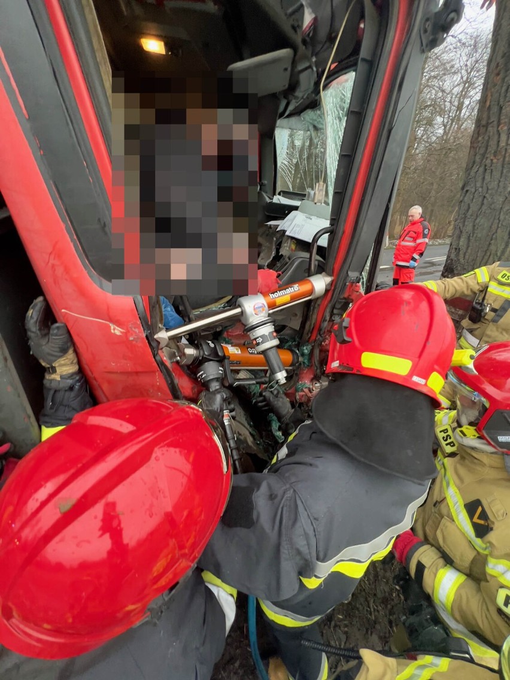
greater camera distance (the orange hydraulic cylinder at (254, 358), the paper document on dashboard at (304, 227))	paper document on dashboard
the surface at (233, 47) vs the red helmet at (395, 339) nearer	red helmet at (395, 339)
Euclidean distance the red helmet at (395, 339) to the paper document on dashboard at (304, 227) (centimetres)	91
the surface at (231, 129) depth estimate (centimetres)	105
